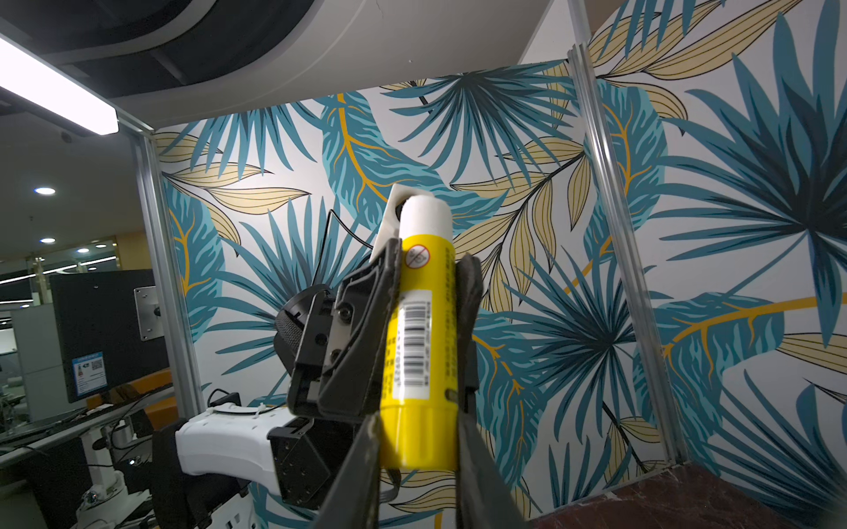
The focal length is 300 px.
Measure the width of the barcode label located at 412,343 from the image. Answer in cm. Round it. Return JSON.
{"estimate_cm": 1}
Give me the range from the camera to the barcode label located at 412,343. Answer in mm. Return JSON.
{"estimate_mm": 93}
